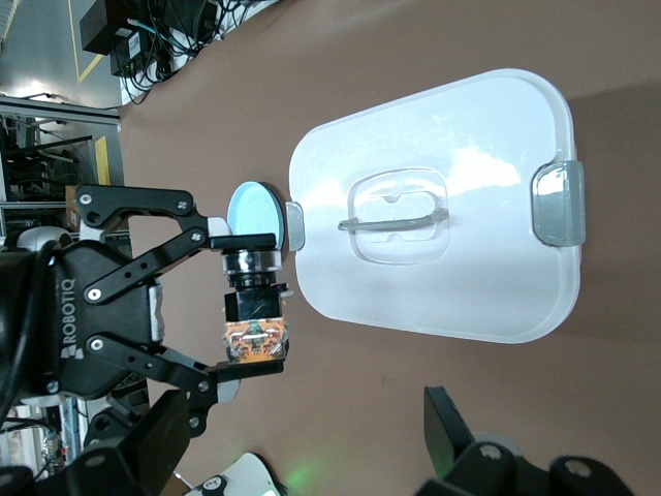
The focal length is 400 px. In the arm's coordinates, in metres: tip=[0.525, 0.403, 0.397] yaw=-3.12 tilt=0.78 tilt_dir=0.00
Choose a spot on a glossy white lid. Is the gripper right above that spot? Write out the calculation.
Glossy white lid: at (455, 152)
Going straight down, the gripper lands at: (521, 297)
Gap right in the image: about -0.060 m
Gap up in the image: about 0.126 m
Image right, in the arm's axes = (cos(yaw), sin(yaw)) = (cos(-3.12), sin(-3.12)) = (-1.000, -0.022)
Image up, in the arm's axes = (-sin(yaw), cos(yaw)) = (0.022, -1.000)
Move = gap right * image right + gap up * image up = -0.060 * (-1.000, -0.022) + 0.126 * (0.022, -1.000) = (0.063, -0.125) m
New position = tip + move = (0.525, 0.403) + (0.063, -0.125) = (0.588, 0.278) m
Distance to move = sqrt(0.063^2 + (-0.125)^2) = 0.140 m
Lined up (within 0.02 m)? 0.140 >= 0.02, so no
